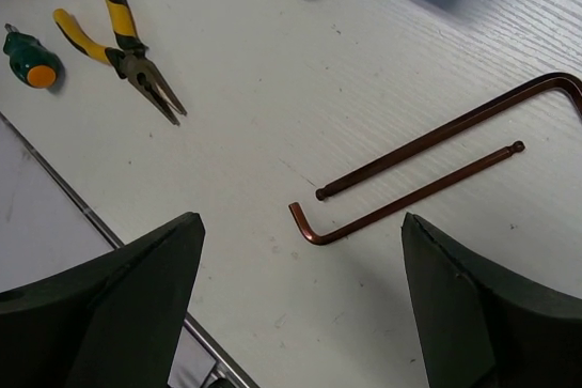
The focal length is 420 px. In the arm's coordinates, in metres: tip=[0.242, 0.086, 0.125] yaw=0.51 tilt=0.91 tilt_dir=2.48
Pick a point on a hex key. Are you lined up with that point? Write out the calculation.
Hex key: at (567, 82)
Where the gripper would land, going straight down: (393, 192)
Gap right in the picture ~ 0.089 m
Gap up in the picture ~ 0.060 m
Picture right, in the arm's axes = (cos(yaw), sin(yaw)) = (cos(0.51), sin(0.51)) = (0.873, 0.488)
Picture up, in the arm's axes = (-sin(yaw), cos(yaw)) = (-0.488, 0.873)
Move = gap right * picture right + gap up * picture up = 0.089 * (0.873, 0.488) + 0.060 * (-0.488, 0.873) = (0.048, 0.096) m
Target = tip + move = (0.242, 0.086) + (0.048, 0.096) = (0.290, 0.182) m
Distance to move = sqrt(0.048**2 + 0.096**2) = 0.107 m
Lined up (within 0.02 m)? 0.107 >= 0.02, so no
